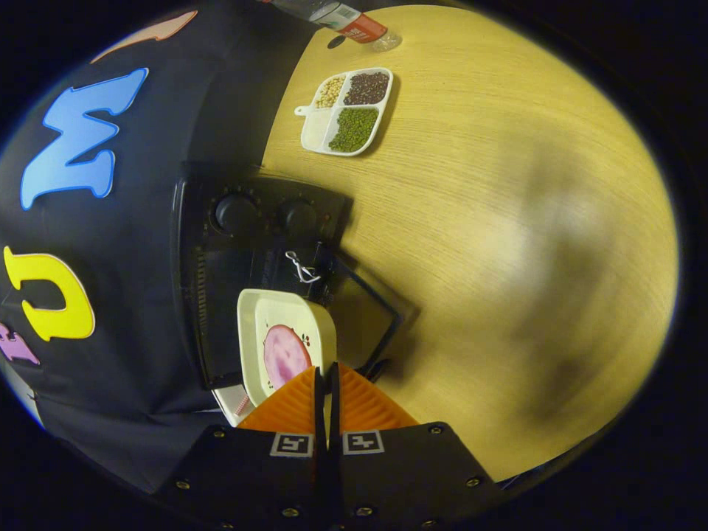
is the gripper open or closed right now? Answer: The gripper looks closed, with its fingers together.
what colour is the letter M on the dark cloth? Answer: Blue
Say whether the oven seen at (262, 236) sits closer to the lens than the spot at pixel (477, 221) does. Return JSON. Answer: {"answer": false}
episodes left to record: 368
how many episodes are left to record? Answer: There are 368 episodes left to record.
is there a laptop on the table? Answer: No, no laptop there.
